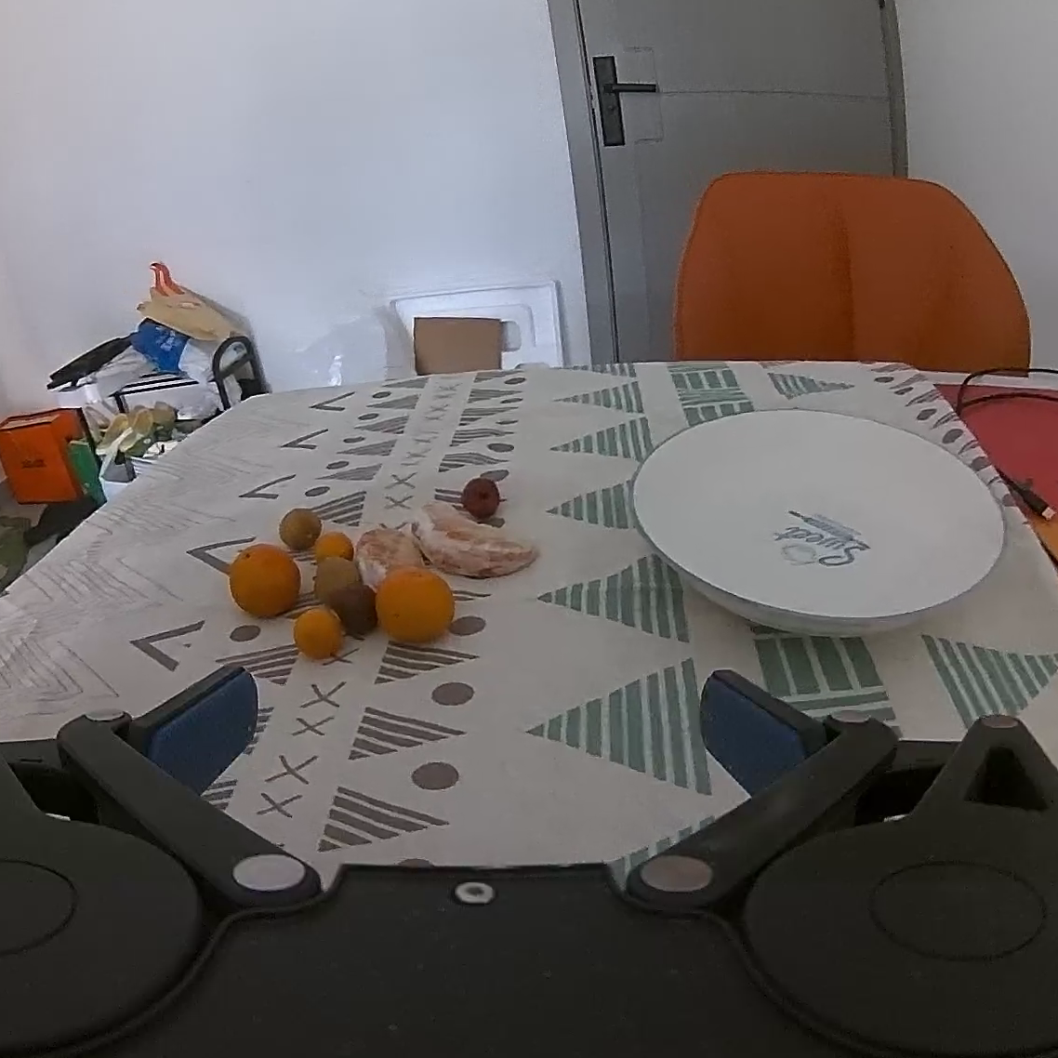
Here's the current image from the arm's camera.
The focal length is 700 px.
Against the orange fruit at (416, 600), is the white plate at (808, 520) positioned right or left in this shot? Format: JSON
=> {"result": "right"}
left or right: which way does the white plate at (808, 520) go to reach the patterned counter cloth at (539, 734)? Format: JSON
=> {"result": "left"}
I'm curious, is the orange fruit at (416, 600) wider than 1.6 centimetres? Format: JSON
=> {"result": true}
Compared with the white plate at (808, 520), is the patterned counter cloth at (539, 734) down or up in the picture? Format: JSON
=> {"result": "down"}
